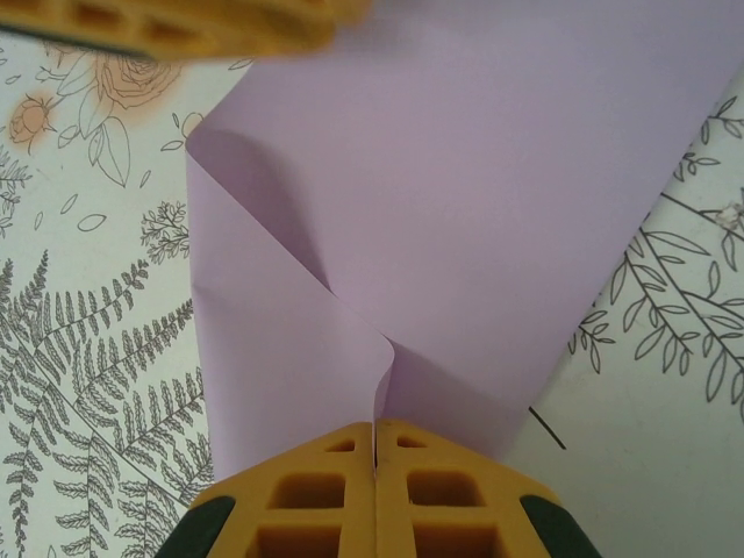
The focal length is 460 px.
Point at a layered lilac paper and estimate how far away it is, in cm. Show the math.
Pixel: (420, 197)
Endpoints: (192, 248), (647, 211)
Apparent size = sqrt((647 - 192)^2 + (248 - 211)^2) = 457 px
Real size ≈ 10.6 cm
Depth = focal length * real size / apparent size = 460 * 10.6 / 457 = 10.7 cm
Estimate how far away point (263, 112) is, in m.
0.119
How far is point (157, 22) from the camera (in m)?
0.078
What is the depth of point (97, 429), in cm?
13.0
